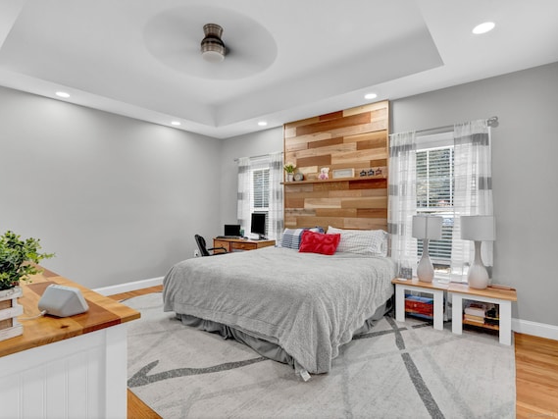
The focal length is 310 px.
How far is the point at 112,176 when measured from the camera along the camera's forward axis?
444 cm

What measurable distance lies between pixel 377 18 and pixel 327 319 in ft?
8.82

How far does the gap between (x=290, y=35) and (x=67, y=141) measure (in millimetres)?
3154

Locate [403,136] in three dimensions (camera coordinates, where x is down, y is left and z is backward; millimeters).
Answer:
(-914, -1559, -3966)

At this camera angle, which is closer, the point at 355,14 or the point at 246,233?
the point at 355,14

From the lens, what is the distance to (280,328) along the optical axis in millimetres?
2435

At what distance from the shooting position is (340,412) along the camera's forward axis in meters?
1.93

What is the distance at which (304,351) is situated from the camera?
2.27 m

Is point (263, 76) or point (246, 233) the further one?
point (246, 233)

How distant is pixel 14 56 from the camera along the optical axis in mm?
3082

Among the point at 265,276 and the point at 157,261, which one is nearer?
the point at 265,276

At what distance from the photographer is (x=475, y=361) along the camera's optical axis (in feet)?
8.51

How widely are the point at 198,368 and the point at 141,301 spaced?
2097mm

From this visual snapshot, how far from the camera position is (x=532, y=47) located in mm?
2883

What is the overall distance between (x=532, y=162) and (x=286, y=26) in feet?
9.22

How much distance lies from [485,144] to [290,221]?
2.78 meters

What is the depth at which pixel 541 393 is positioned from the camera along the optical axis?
220 cm

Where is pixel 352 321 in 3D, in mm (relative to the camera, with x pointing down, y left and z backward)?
(979, -639, -2740)

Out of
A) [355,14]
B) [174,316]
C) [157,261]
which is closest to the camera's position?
[355,14]

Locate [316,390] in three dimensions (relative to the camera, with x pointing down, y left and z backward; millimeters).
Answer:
(1246, -253, -2150)

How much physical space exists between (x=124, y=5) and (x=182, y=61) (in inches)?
32.8

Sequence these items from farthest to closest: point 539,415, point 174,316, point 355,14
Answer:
point 174,316
point 355,14
point 539,415

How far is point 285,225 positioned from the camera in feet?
16.9
